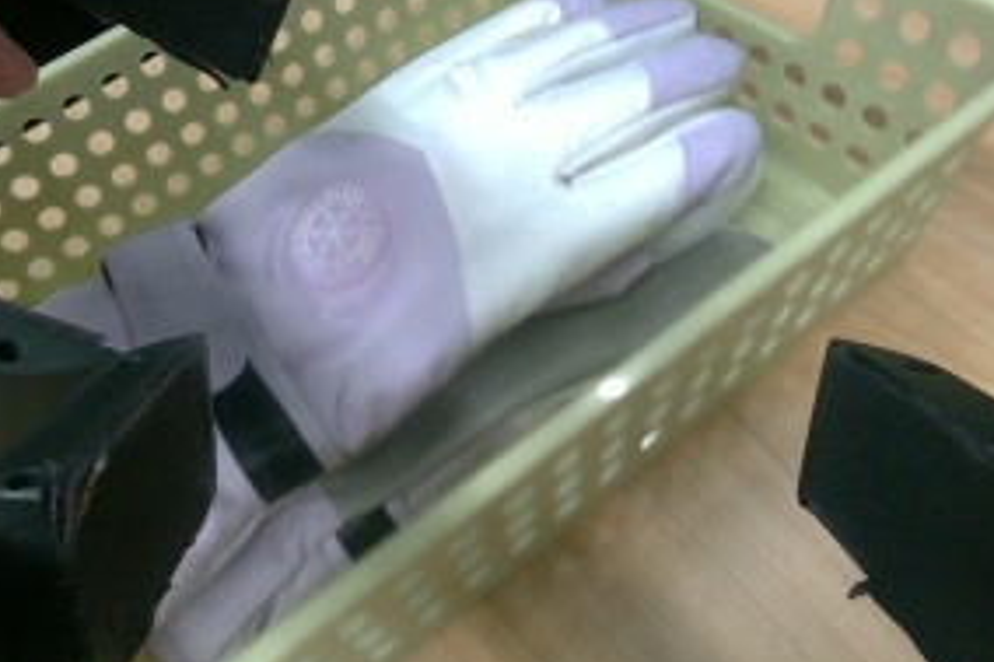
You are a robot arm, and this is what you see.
On which side should I place a label so it sits over the round embossed lilac badge, left or right? -> left
Would tapping the round embossed lilac badge from the right move it closer to the middle of the image? -> no
